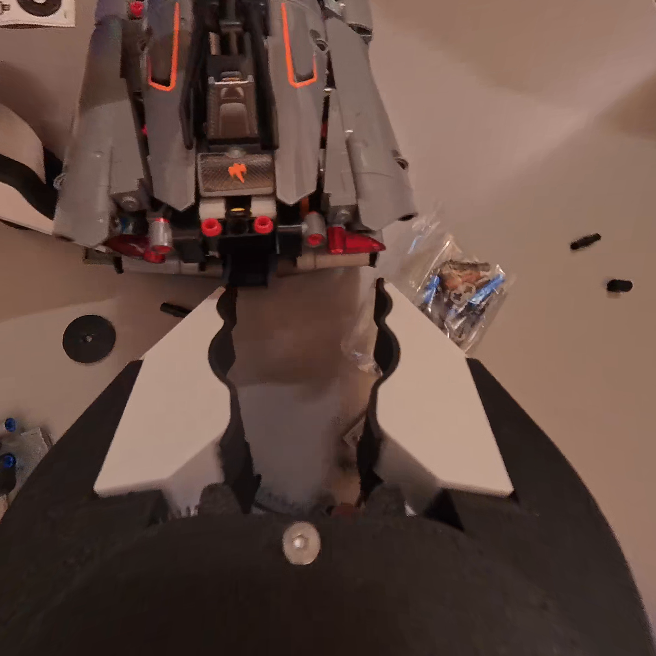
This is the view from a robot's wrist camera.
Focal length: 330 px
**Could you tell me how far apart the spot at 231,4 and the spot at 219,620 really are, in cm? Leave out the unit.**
16.9

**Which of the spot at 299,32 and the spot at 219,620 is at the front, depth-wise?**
spot at 219,620

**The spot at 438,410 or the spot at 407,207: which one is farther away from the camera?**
spot at 407,207

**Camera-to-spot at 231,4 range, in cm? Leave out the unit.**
11.0

